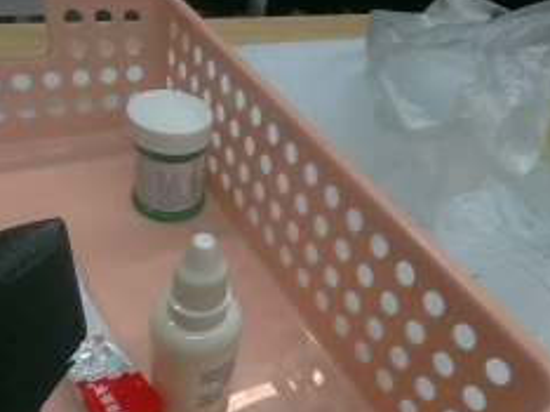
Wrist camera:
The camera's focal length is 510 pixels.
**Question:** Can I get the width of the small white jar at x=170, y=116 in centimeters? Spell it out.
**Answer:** three centimetres

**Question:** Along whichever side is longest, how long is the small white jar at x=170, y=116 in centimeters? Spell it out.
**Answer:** six centimetres

